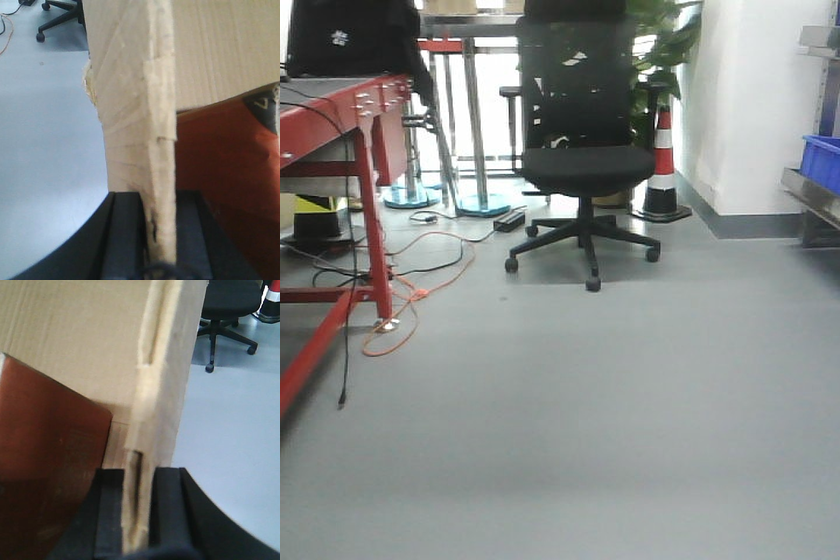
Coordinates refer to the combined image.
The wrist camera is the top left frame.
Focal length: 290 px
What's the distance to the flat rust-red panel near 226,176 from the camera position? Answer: It's about 0.168 meters away.
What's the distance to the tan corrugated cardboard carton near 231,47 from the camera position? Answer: It's about 0.299 meters away.
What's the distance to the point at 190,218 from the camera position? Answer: It's about 0.088 meters away.
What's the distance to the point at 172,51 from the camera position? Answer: It's about 0.085 meters away.
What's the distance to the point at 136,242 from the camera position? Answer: It's about 0.082 meters away.
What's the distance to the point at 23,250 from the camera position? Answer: It's about 1.196 meters away.
